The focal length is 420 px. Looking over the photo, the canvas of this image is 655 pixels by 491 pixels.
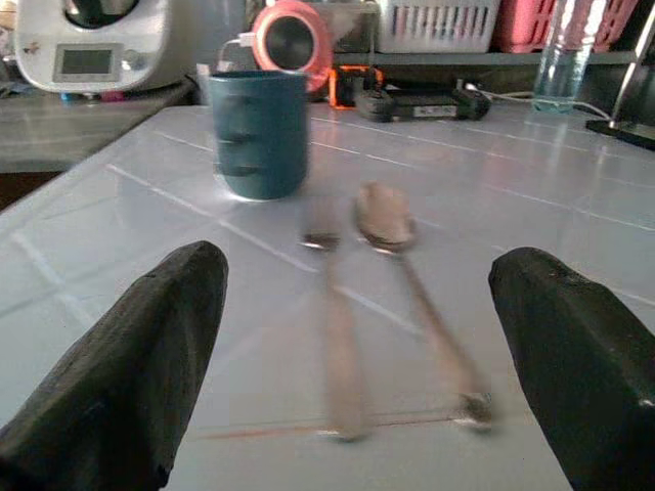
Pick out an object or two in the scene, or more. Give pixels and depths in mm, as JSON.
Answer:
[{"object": "metal fork", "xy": [334, 318], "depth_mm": 204}]

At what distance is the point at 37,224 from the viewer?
0.296m

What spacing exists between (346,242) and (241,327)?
10.2 centimetres

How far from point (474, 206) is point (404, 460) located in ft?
0.809

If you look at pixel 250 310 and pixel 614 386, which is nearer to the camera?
pixel 614 386

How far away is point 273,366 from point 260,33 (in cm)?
68.6

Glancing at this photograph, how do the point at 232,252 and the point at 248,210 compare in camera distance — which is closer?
the point at 232,252

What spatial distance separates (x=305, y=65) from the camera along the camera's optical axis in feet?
2.425

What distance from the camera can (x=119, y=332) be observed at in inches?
2.50

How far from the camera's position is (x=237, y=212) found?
1.048ft

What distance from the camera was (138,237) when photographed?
10.96 inches

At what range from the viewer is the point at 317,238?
27.7 centimetres

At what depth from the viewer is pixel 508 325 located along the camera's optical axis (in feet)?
0.311

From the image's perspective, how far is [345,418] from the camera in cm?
15.2

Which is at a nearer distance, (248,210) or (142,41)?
(248,210)

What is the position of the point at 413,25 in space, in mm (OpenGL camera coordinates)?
(157, 394, -756)

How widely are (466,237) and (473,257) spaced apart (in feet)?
0.095

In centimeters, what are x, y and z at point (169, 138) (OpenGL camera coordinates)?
(-21.0, 13.5, -54.8)
